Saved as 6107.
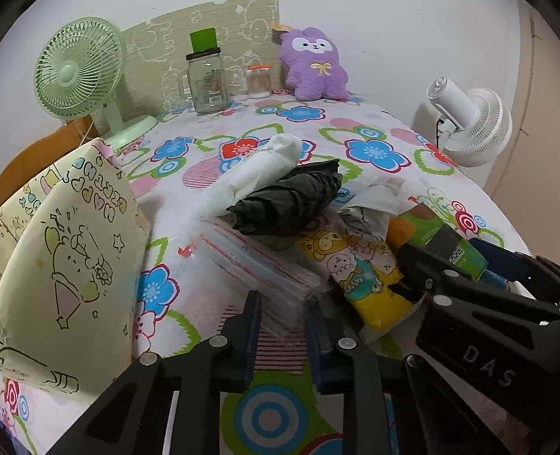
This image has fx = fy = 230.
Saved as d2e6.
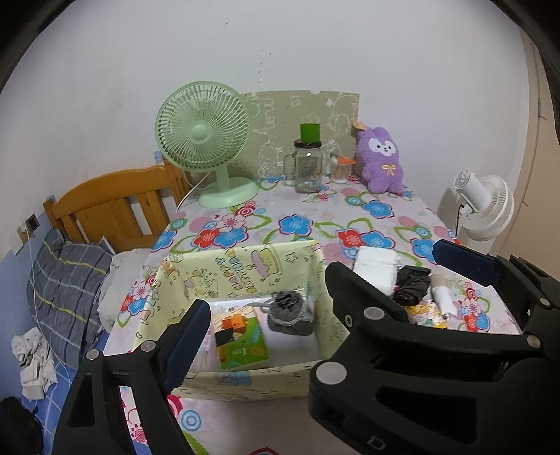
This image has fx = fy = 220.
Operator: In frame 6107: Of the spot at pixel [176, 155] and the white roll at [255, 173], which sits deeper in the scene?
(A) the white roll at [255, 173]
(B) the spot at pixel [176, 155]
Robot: (B) the spot at pixel [176, 155]
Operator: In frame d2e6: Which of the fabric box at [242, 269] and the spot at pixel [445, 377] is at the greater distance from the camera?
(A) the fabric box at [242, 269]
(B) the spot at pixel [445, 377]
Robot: (A) the fabric box at [242, 269]
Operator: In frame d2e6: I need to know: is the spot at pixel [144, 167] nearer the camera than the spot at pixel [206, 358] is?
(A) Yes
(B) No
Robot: (B) No
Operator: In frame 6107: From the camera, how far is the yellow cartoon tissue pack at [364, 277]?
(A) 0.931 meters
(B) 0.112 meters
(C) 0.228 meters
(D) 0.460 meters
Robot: (B) 0.112 meters
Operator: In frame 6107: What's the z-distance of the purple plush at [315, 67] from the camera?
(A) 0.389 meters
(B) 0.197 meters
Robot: (A) 0.389 meters
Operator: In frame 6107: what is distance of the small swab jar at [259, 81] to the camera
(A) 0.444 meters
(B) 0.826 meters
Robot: (A) 0.444 meters
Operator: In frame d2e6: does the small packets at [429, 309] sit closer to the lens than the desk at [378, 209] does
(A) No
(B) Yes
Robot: (B) Yes
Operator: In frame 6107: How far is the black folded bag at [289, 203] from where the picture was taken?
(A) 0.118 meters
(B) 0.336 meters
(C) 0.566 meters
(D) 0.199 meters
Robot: (A) 0.118 meters
